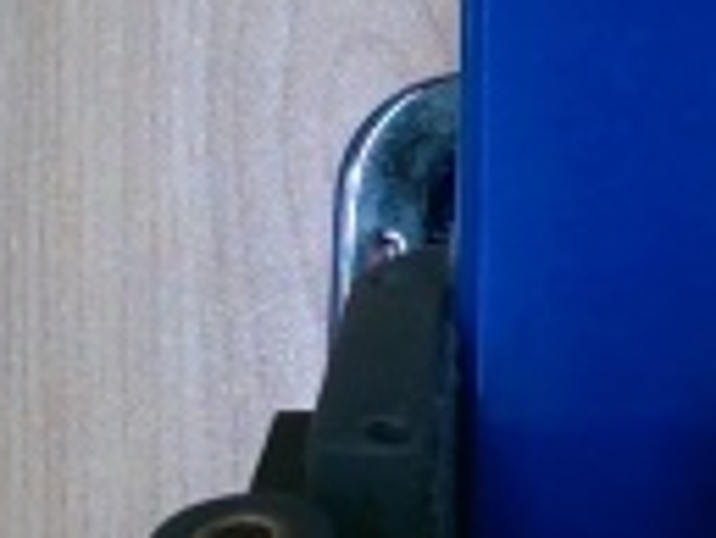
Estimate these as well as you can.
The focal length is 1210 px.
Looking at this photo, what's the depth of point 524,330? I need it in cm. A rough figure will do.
8 centimeters

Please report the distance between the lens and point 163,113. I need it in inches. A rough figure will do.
6 inches

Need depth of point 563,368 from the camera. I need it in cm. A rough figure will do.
8 centimeters

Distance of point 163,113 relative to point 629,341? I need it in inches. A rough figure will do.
4 inches

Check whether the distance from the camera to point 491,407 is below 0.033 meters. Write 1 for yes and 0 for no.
0

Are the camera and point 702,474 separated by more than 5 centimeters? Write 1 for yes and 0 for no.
1

